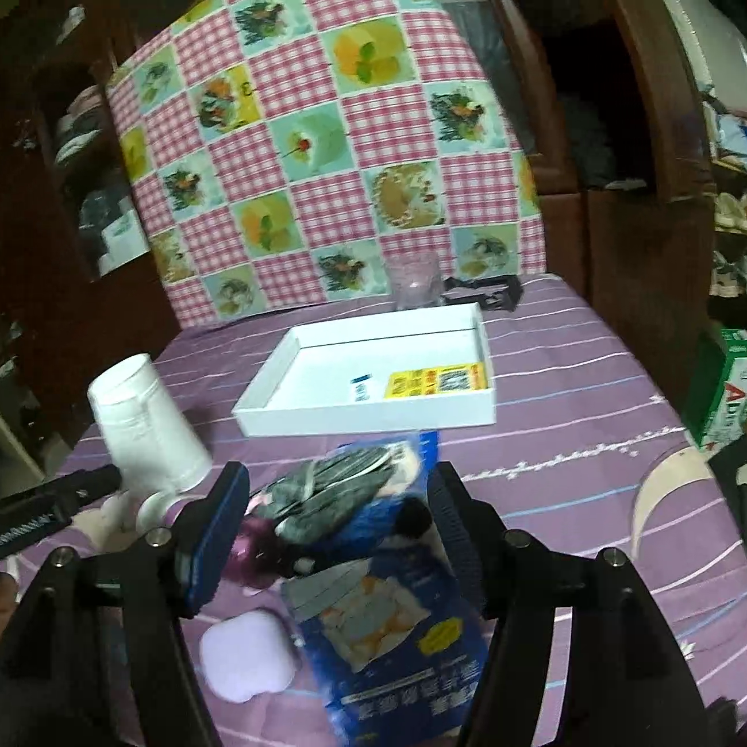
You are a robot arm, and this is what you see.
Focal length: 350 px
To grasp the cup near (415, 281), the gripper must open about 7.3 cm.
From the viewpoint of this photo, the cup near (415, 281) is 45.5 cm away.
